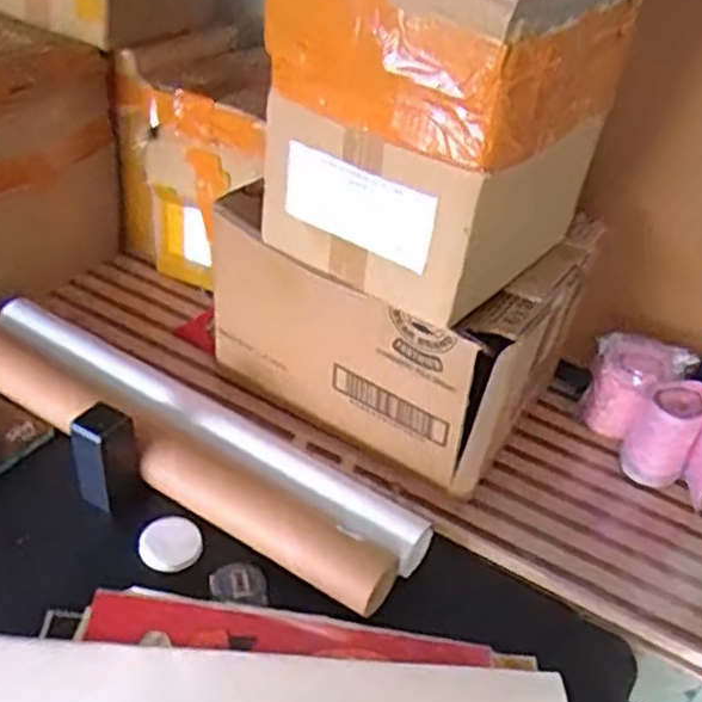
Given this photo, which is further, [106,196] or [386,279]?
[106,196]

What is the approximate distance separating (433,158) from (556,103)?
0.13 m

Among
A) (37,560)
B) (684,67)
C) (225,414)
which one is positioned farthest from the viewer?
(684,67)

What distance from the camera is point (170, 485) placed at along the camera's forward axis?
94.8 centimetres

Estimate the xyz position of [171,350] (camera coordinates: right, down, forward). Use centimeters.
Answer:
(-26.5, 0.1, 117.9)

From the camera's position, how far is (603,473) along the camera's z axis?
109.9 centimetres

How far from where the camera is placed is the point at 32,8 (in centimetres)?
128.1

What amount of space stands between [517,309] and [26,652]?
62.3 centimetres

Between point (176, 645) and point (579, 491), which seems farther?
point (579, 491)

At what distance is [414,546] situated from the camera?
886 millimetres

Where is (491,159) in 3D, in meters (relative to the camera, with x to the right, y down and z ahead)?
(0.122, -0.165, 0.731)

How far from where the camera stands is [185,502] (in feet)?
3.08

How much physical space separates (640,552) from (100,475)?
68.3 centimetres

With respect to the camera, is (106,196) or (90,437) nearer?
(90,437)

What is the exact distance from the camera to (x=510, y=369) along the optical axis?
897mm

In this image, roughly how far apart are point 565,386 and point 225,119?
63.4 cm

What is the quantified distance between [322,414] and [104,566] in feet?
1.09

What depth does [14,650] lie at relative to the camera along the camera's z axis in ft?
2.45

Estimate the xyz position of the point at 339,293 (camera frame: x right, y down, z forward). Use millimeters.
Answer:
(-13, -62, 902)

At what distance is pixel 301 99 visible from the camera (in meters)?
0.84

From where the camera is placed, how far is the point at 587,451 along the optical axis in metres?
1.11

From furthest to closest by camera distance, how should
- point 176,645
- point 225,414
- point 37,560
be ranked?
point 225,414
point 37,560
point 176,645

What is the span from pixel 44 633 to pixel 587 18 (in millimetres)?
787
